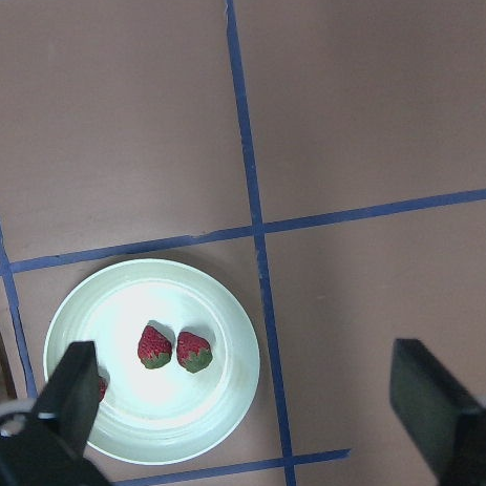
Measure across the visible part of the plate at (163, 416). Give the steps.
Actual span ~ 21.2 cm
Edge pixels: (97, 272), (213, 447)
Span in the image = sqrt((213 - 97)**2 + (447 - 272)**2) = 210 px
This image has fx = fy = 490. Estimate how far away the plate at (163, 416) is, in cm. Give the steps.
Distance from the camera = focal length * actual span / span in the image = 490 * 21.2 / 210 = 49.5 cm
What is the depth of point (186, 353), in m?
0.496
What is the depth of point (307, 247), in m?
0.506
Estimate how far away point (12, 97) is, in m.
0.488
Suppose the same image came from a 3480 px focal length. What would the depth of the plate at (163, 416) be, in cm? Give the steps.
Distance from the camera = focal length * actual span / span in the image = 3480 * 21.2 / 210 = 351.3 cm
